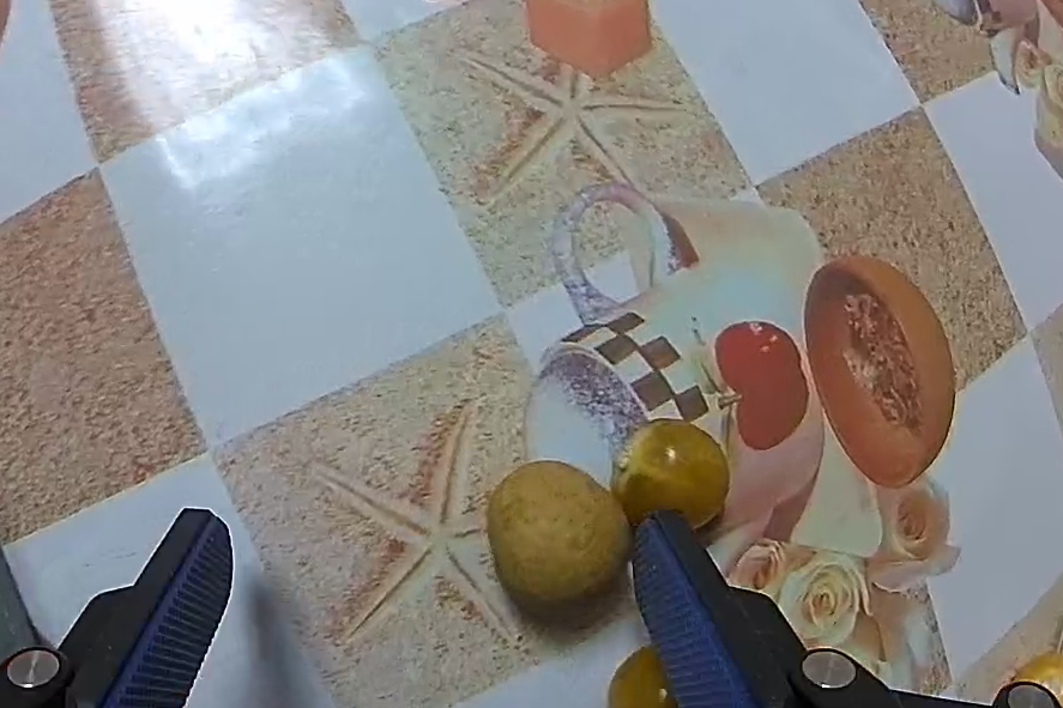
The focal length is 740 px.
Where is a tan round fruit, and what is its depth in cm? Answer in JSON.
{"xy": [560, 534], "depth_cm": 11.9}
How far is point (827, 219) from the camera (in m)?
0.151
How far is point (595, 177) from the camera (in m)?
0.150
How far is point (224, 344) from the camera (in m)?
0.143
